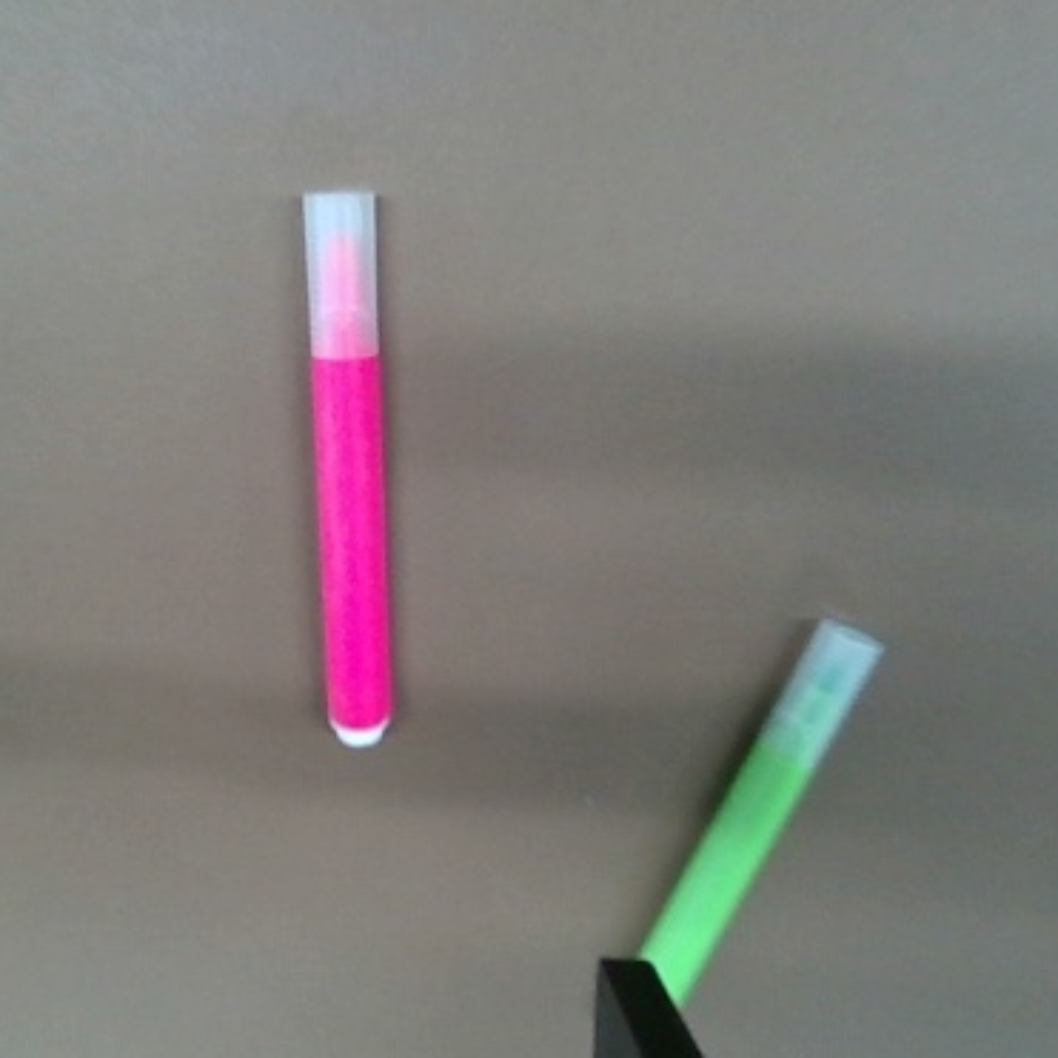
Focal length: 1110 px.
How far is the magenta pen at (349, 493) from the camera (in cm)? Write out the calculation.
Actual size ≈ 13.1 cm
Endpoints: (339, 192), (359, 745)
Size in the image = √((359 - 339)² + (745 - 192)²) = 553 px
Distance = focal length · actual size / size in the image = 1110 · 13.1 / 553 = 26.3 cm
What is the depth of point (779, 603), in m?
0.27
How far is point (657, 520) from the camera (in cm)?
26.9
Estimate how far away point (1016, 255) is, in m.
0.24
